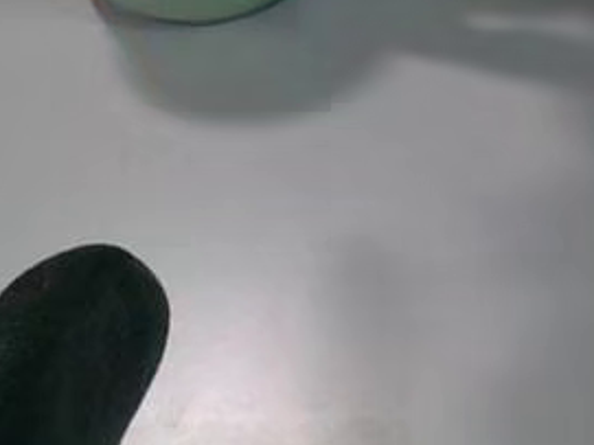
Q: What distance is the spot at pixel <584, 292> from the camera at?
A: 8.7 inches.
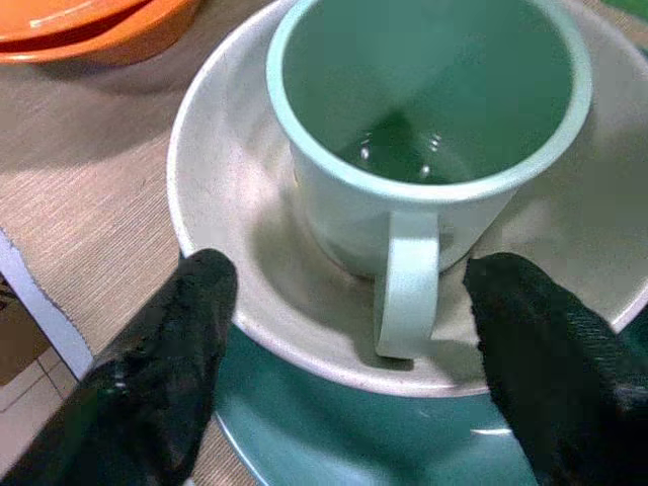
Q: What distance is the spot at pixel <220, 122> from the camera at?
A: 5.6 inches.
